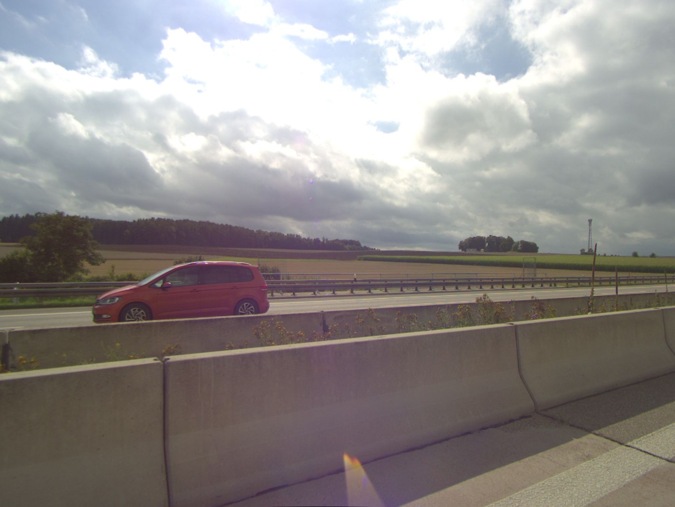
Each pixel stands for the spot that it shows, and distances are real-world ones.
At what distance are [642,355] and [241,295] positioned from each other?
28.3 feet

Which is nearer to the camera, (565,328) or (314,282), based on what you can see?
(565,328)

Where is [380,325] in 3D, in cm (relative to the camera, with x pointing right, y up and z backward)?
(63, -103, -624)

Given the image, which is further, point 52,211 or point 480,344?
point 52,211

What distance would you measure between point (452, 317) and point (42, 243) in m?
36.9

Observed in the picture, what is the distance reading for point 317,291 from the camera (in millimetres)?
12512

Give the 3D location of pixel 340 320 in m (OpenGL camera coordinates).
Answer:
(0.04, -0.91, -5.87)

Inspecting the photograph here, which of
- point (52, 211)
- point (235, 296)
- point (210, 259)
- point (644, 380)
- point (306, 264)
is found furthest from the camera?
point (210, 259)

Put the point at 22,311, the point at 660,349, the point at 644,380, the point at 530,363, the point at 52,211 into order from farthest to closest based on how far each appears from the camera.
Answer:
the point at 52,211 → the point at 22,311 → the point at 660,349 → the point at 644,380 → the point at 530,363

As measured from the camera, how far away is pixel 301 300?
39.9 feet

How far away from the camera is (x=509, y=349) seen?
14.4 ft

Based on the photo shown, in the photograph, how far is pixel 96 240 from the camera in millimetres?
36730

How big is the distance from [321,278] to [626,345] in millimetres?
8284

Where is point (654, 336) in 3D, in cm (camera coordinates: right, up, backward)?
(459, -115, -620)

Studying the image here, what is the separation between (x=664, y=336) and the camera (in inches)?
251

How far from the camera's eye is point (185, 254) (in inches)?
1877

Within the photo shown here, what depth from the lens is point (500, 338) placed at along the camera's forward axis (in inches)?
168

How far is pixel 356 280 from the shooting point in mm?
25556

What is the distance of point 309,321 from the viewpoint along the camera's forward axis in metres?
5.57

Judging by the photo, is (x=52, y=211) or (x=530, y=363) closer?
(x=530, y=363)

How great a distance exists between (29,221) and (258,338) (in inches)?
1516

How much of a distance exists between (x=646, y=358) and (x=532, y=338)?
2447mm

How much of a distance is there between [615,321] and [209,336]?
5221 millimetres
